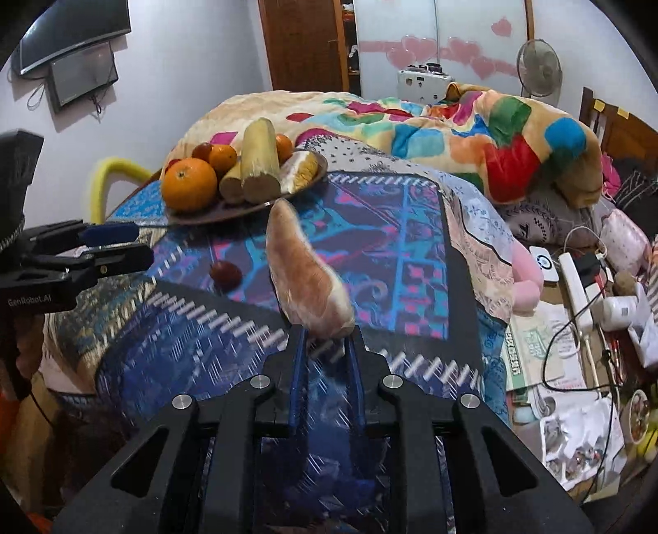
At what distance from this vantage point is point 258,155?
207 millimetres

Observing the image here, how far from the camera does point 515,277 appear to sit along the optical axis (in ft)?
1.138

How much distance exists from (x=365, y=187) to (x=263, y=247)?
0.129 m

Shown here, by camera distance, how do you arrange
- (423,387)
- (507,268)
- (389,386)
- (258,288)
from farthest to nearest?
(507,268) → (258,288) → (423,387) → (389,386)

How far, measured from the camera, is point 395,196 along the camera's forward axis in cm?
23.5

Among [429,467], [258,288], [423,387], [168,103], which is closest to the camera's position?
[429,467]

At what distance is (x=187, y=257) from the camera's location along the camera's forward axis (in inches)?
8.11

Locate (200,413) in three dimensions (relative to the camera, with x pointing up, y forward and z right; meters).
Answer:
(-0.043, 0.063, -0.037)

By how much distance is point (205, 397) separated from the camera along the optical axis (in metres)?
0.115

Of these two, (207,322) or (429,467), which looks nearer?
(429,467)

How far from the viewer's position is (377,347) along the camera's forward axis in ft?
0.430

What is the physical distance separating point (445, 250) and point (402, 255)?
36mm

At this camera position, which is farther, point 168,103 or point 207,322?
point 168,103

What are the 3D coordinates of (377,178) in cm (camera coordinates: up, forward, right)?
(10.5, 26.6, 6.3)

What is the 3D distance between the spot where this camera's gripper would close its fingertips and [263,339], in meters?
0.037

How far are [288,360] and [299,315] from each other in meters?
0.037

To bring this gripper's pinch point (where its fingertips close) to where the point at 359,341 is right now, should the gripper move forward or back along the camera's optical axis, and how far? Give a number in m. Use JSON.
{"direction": "back", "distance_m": 0.027}

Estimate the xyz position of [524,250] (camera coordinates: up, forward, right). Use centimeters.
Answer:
(4.3, 36.9, 38.5)

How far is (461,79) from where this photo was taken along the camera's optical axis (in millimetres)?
1271

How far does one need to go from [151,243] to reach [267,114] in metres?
0.664

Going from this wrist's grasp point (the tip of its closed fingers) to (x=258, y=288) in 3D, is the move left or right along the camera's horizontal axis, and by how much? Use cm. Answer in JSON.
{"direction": "left", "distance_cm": 4.4}

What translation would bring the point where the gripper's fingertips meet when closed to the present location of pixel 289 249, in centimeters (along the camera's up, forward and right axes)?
(4.9, 0.9, -1.9)

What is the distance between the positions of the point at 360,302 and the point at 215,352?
93mm

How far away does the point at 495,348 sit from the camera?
283 millimetres

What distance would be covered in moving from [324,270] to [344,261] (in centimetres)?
6.2

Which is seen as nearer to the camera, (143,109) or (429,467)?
(429,467)

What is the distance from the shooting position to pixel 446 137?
1.520ft
